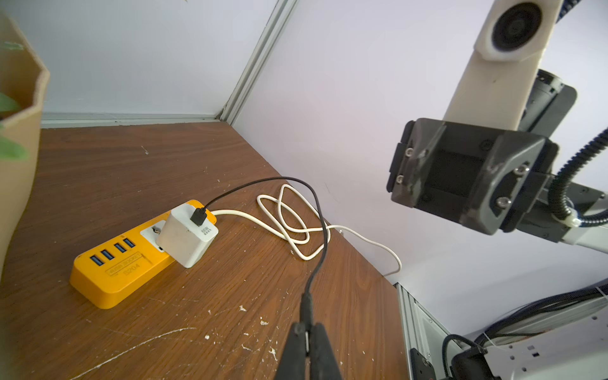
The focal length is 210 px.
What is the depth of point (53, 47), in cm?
26.0
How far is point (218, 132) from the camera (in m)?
0.559
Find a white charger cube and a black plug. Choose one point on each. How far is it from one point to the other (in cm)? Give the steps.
White charger cube: at (184, 239), depth ≈ 23.5 cm
Black plug: at (199, 215), depth ≈ 23.5 cm
Offset in the image plane ≈ 3.0 cm
Depth offset = 23.5 - 23.5 = 0.0 cm
Distance = √(offset in the image plane² + depth offset²) = √(3.0² + 0.0²) = 3.0 cm
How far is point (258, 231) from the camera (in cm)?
41.4
